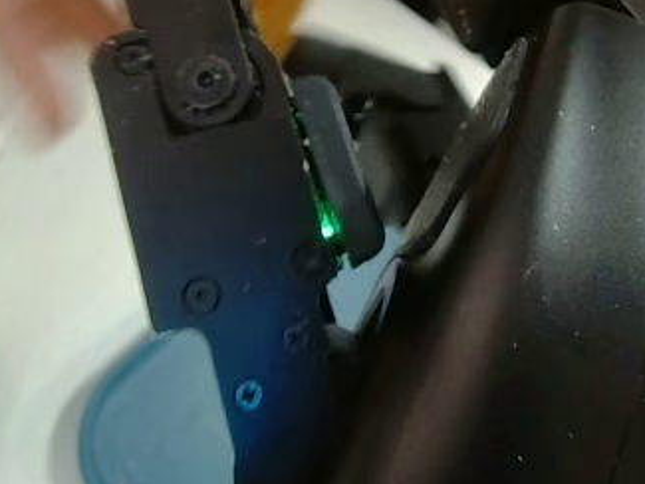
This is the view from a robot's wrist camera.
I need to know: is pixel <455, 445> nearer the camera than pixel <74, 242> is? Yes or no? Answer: Yes.
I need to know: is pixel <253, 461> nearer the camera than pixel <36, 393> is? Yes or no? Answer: Yes.
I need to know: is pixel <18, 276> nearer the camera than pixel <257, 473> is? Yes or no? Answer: No.
